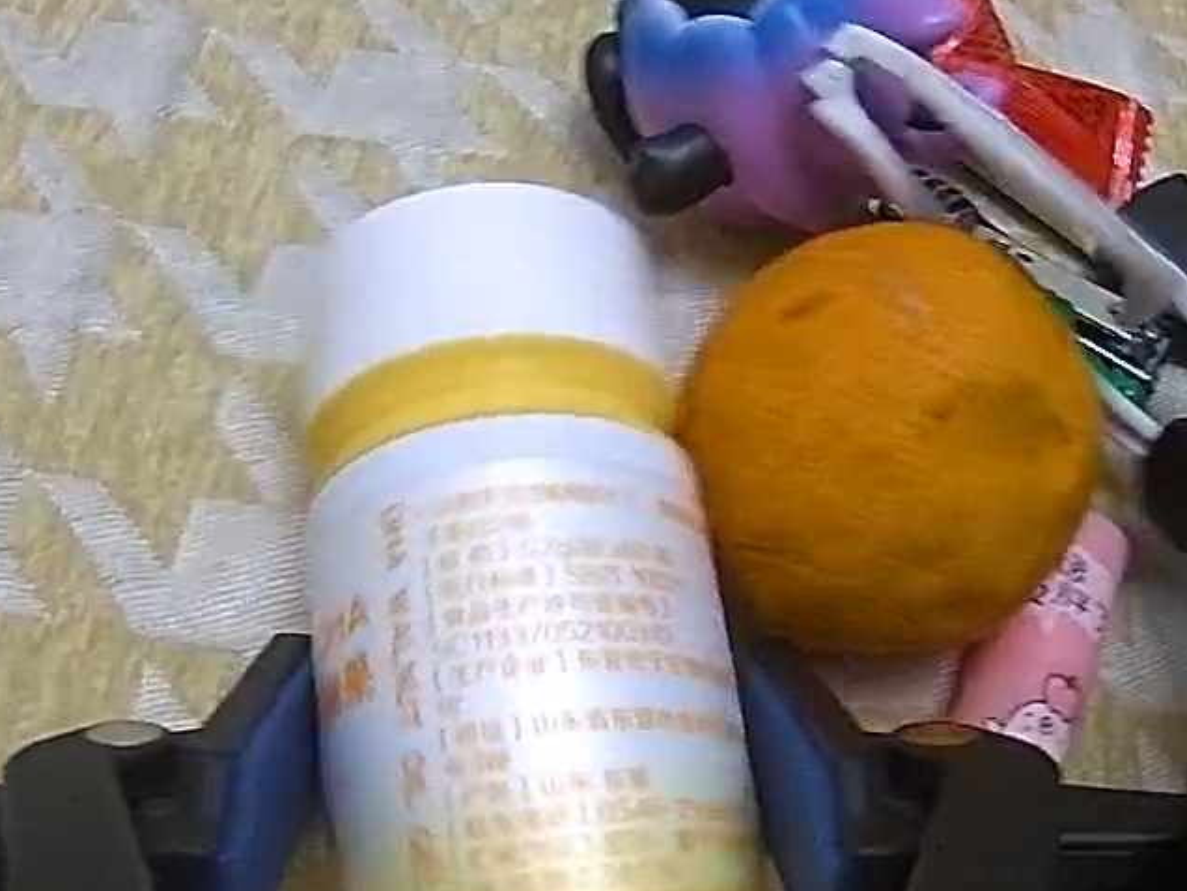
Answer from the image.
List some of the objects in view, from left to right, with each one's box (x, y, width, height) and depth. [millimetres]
1. orange fruit: [677, 222, 426, 432]; 148 mm
2. pink tube: [946, 512, 181, 250]; 168 mm

